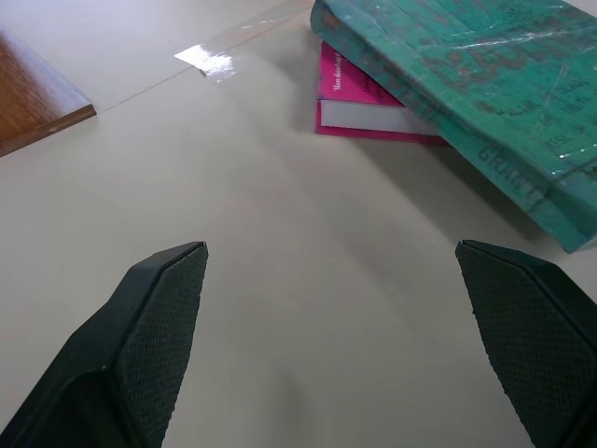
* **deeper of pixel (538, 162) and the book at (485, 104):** The book at (485, 104).
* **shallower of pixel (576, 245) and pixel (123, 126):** Pixel (576, 245).
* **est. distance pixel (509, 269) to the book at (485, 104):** 145 millimetres.
